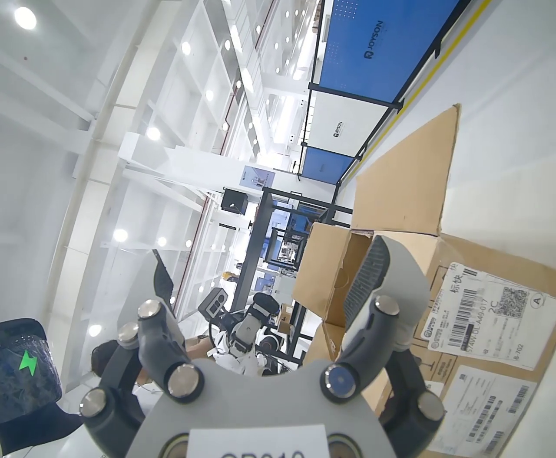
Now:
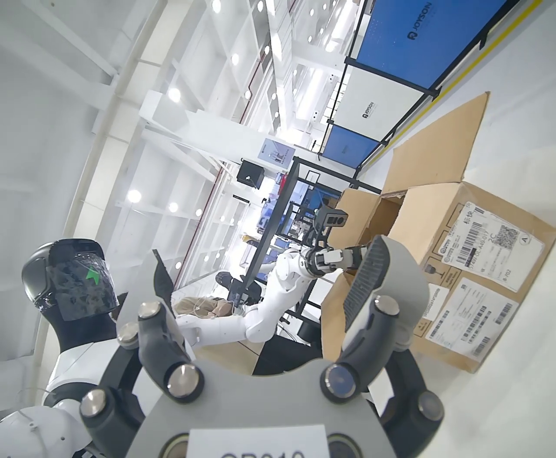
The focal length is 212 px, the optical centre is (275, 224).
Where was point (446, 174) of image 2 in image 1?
[418, 220]
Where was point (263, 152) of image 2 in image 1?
[244, 178]
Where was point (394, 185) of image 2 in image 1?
[362, 222]
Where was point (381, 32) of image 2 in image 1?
[341, 55]
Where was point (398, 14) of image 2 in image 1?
[355, 36]
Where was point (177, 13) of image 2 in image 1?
[147, 57]
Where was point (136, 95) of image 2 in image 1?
[114, 138]
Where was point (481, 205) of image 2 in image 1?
[471, 264]
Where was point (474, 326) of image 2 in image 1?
[482, 422]
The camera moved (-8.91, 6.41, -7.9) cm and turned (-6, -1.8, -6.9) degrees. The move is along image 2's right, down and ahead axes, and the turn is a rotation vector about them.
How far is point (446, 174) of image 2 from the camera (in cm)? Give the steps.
Match in image 1: (418, 220)
Lens distortion: too large to triangulate
Depth by eye ≈ 28.5 cm
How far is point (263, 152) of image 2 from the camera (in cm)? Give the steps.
Match in image 1: (244, 178)
Lens distortion: small
Without the rotation = (244, 178) rotated by (6, 1.8, 6.9) degrees = (257, 151)
Disparity in x = 257 - 263 = -6 px, too small to triangulate
Depth by eye ≈ 409.9 cm
